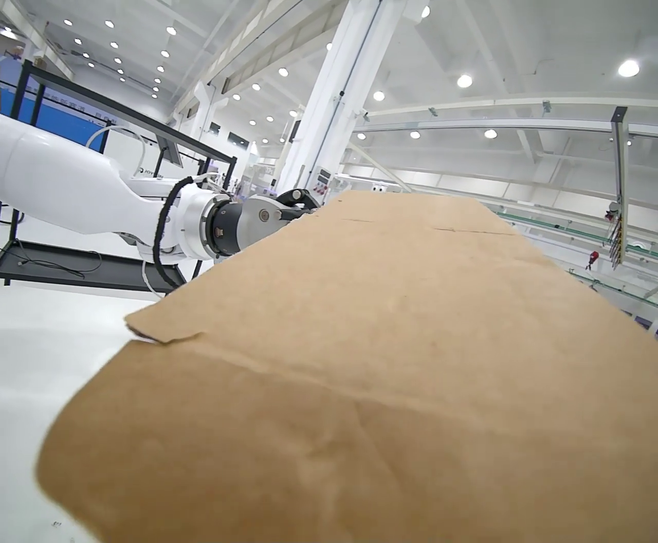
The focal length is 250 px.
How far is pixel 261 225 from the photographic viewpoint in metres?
0.241

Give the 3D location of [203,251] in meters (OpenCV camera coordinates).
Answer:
(-0.112, -0.020, 0.270)

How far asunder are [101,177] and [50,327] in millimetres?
251

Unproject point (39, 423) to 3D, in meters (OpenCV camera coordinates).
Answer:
(-0.258, 0.148, 0.230)

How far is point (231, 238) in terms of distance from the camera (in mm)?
256

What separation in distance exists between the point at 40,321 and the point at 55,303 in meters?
0.056

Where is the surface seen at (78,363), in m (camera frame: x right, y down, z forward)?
(-0.286, 0.117, 0.311)

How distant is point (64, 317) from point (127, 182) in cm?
25.7

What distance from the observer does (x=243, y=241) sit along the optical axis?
250 mm

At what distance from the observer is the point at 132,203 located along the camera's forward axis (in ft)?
0.847

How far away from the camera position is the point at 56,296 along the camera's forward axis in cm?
40.7

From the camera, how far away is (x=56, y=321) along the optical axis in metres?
0.357

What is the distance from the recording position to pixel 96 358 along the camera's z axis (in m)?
0.329

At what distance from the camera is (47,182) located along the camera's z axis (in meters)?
0.231

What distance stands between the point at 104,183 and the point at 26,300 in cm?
28.5

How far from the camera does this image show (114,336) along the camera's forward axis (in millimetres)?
380

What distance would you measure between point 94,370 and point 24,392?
7.0 cm
